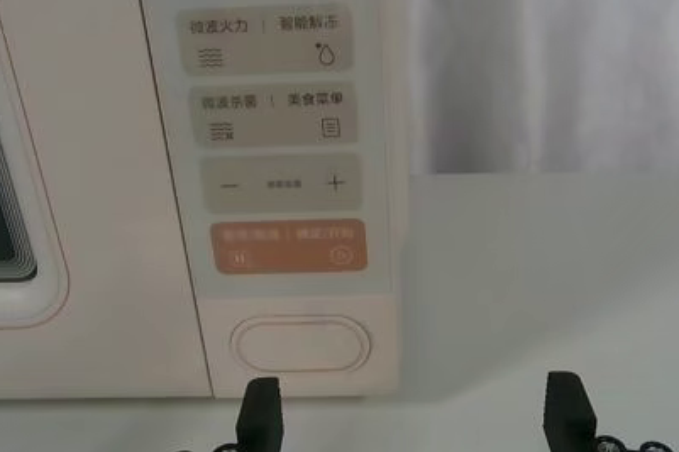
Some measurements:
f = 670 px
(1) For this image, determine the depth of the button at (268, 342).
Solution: approx. 27.3 cm
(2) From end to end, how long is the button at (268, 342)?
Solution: approx. 5.6 cm
